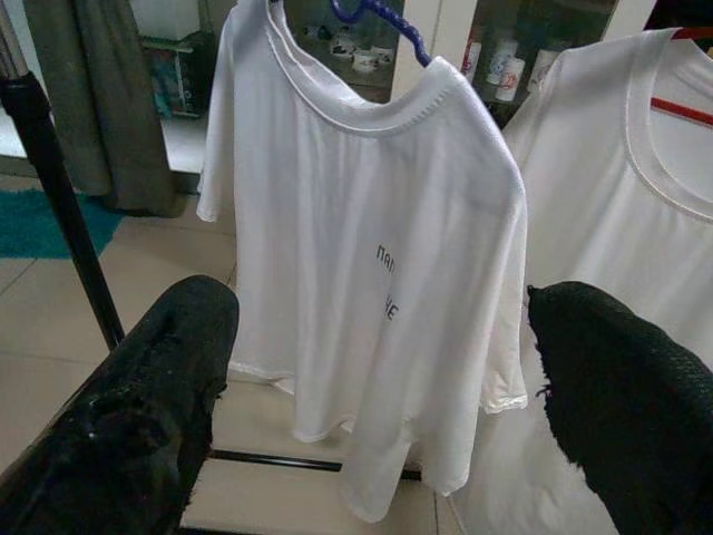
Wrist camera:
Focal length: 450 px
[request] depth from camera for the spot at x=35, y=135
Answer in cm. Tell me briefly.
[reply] The camera sees the spot at x=35, y=135 at a depth of 36.7 centimeters.
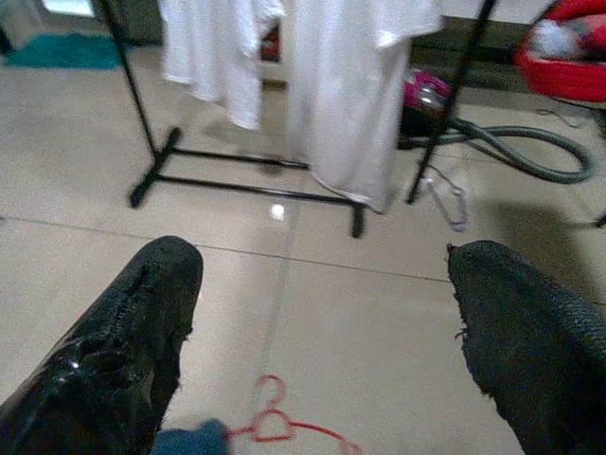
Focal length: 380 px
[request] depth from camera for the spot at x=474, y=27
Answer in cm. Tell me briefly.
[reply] The camera sees the spot at x=474, y=27 at a depth of 71.5 centimeters.
